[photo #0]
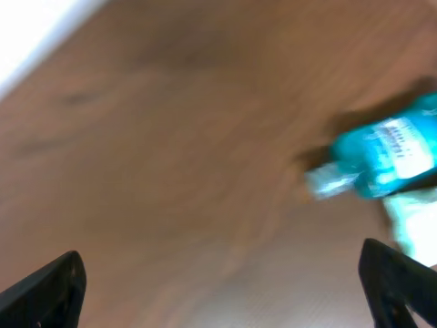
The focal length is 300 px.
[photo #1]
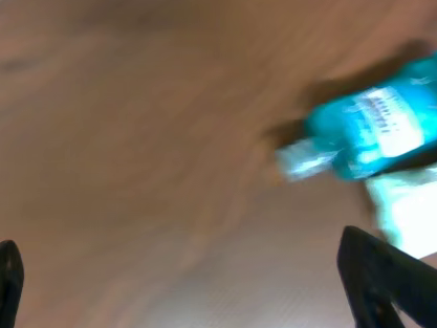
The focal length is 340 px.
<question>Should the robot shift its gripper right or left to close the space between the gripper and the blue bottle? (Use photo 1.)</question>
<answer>right</answer>
